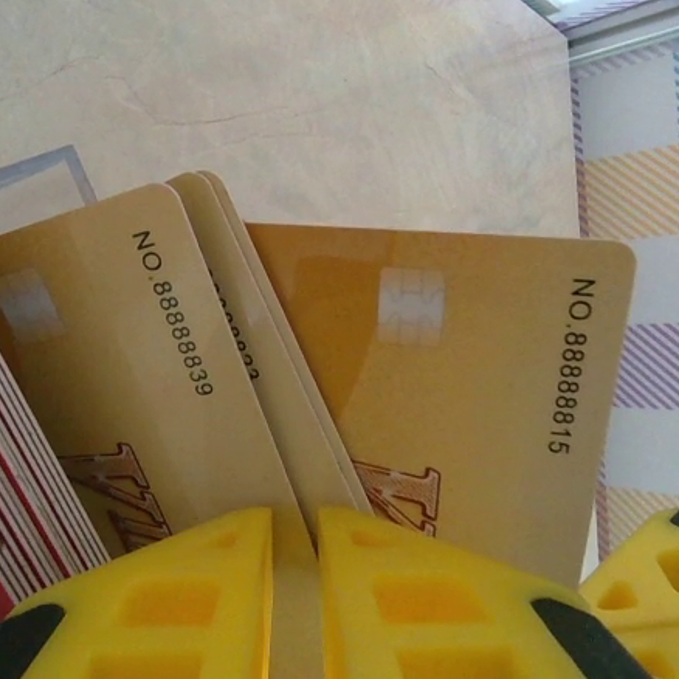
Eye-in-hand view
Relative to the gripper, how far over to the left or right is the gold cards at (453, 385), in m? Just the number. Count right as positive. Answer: 0.022
